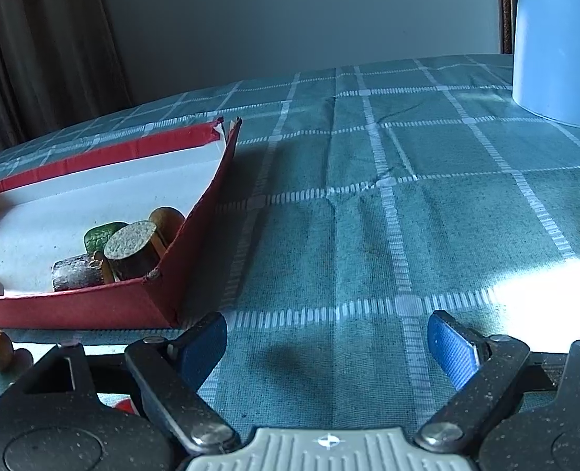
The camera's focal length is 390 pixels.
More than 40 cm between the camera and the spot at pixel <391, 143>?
no
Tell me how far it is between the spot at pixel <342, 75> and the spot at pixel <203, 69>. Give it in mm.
792 mm
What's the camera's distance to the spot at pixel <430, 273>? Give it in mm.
180 mm
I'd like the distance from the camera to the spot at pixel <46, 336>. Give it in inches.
7.7 in
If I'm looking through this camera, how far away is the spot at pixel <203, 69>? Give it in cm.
114.0 cm
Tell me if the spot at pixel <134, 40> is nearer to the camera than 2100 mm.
yes
